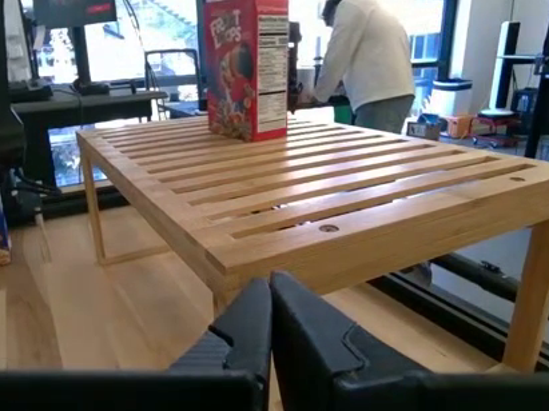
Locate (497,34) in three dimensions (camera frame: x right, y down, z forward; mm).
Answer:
(2401, -1862, 4982)

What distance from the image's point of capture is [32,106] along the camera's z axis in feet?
3.262

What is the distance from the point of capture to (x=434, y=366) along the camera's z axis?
1.247 ft

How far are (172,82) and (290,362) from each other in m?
3.841

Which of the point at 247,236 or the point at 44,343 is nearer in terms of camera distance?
the point at 247,236

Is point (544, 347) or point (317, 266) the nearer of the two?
point (317, 266)

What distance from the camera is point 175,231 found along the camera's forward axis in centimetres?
21.3

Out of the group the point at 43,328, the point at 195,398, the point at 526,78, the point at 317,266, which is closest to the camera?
the point at 195,398

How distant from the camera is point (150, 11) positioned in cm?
355.7

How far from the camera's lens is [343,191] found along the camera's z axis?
25.8cm

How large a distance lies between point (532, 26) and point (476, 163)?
546.9 centimetres

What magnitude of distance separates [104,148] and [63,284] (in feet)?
0.648

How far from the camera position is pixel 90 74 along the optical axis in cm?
147.8

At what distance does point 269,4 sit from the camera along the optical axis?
376 mm

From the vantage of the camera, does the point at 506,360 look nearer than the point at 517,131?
Yes

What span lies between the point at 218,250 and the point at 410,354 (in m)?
0.282

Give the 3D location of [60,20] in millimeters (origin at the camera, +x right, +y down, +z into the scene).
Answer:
(-662, -574, 1286)

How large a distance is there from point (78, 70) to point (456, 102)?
4499mm

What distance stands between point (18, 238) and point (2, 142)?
142mm

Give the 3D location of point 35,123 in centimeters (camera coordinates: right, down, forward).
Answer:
(-57.7, -19.9, 99.2)

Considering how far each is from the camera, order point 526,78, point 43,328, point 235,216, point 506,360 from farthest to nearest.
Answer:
point 526,78
point 43,328
point 506,360
point 235,216

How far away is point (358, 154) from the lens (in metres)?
0.337

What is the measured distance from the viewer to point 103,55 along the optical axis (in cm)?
344.4
